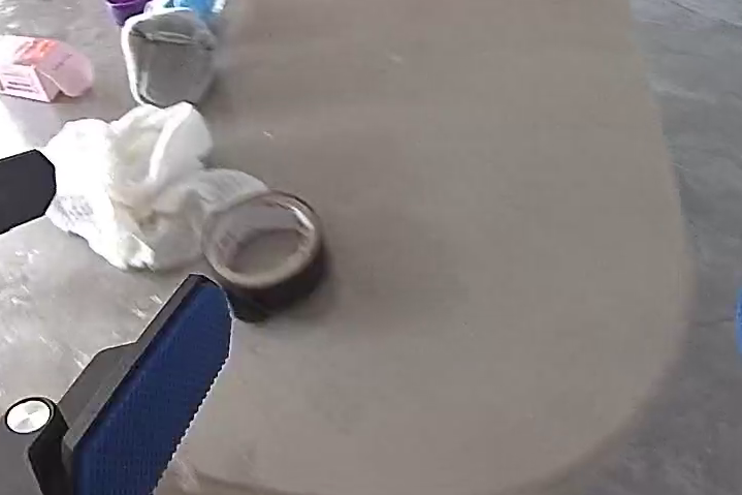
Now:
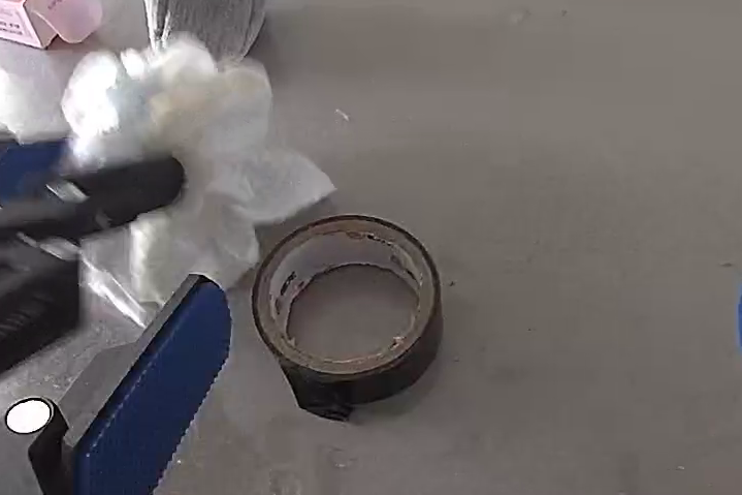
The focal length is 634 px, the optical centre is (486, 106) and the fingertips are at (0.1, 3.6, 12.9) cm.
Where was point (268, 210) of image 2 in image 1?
[220, 205]
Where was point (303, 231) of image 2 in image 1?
[237, 208]
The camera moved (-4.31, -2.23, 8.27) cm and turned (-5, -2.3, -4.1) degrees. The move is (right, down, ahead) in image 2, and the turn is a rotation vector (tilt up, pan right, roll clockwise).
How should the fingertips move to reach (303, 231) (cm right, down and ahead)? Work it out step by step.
Same point in image 1: (237, 208)
Lens distortion: significant, but it mostly cancels in the depth
With the camera's turn undone = (237, 208) rotated by (5, 2.3, 4.1) degrees = (263, 134)
Parallax in y = 134 - 231 = -97 px
Pixels from centre = 134 - 106 = 28 px
Depth = (focal length × move down - pixels from centre × move ahead) / parallax = (634 × (-2.23) - 28 × 8.27) / (-97) = (-1413.82 - 231.56) / (-97) = -1645.38 / (-97) = 17.0 cm
Right of the camera ≈ -5.1 cm
Down from the camera ≈ 3.5 cm
From the fingertips = (right, down, depth) - fingertips = (-5.1, 3.5, 17.0) - (0.1, 3.6, 12.9) = (-5.2, -0.1, 4.1) cm
Would closing now pinch that exact spot? no
